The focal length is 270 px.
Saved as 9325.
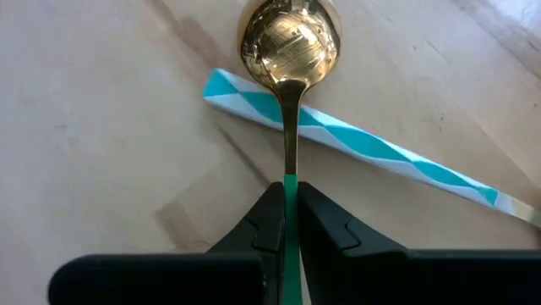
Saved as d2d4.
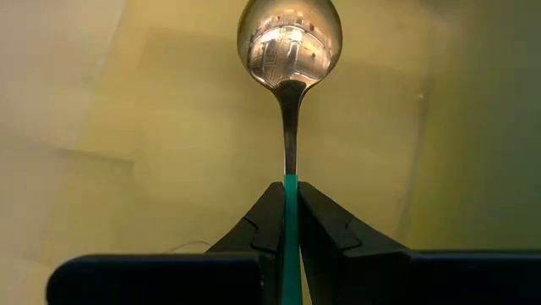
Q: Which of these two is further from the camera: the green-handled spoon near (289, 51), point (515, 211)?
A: point (515, 211)
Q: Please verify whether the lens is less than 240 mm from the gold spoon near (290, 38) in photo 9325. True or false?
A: True.
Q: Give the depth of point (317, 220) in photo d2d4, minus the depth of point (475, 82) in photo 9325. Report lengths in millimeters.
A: -43
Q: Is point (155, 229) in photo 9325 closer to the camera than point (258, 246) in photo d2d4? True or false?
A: False.
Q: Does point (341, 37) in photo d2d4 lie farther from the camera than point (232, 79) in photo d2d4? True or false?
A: False.
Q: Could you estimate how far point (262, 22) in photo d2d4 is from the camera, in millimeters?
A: 101
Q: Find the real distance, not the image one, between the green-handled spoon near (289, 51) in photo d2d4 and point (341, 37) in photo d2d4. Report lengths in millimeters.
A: 29
